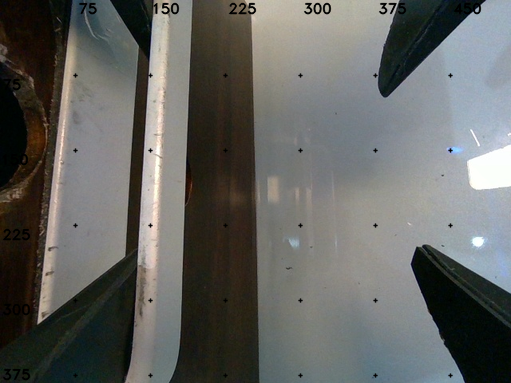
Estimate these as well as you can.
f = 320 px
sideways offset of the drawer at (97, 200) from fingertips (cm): 6.0 left
